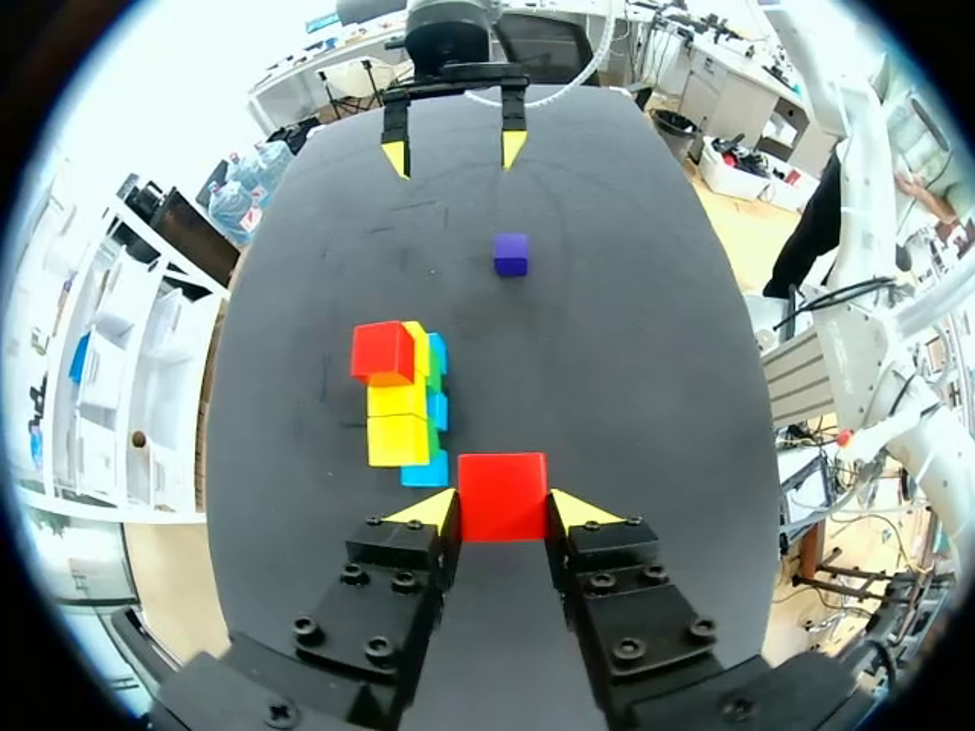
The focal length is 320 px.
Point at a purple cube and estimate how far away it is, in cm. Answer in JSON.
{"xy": [509, 244], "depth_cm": 28.7}
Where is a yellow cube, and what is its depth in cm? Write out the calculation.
Position in the image: (398, 437)
Endpoints: (396, 416), (399, 465)
Apparent span = sqrt((399 - 396)^2 + (465 - 416)^2) = 49 px
True span: about 2.9 cm
Distance = focal length * true span / apparent span = 320 * 2.9 / 49 = 18.9 cm
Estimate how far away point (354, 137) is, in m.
0.44
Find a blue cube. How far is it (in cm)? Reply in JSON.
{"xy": [421, 475], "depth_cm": 23.1}
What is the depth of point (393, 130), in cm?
21.3
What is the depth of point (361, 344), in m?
0.17
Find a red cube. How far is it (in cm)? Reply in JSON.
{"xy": [503, 488], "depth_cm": 10.5}
